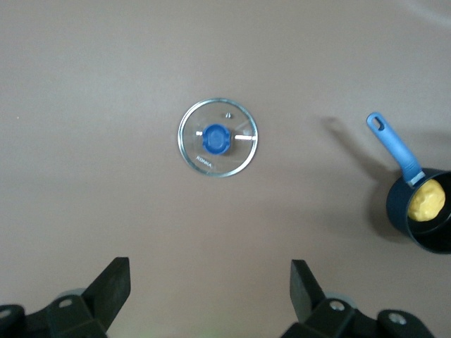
Q: Width across the lid, please.
A: 173 millimetres
Q: Camera-to-pot range?
A: 558 millimetres
